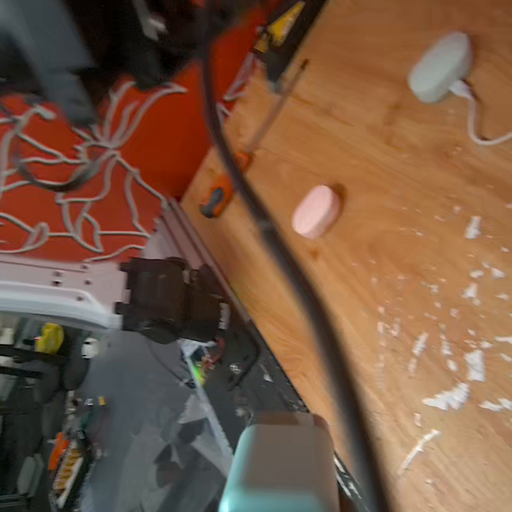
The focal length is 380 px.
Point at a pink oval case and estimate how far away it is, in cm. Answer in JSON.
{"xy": [315, 211], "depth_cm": 43.6}
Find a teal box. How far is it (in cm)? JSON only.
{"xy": [279, 479], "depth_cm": 8.3}
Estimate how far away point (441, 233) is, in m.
0.354
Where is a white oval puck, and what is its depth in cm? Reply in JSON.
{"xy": [438, 69], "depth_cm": 37.0}
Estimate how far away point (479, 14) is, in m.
0.379
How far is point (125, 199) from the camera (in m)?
0.706
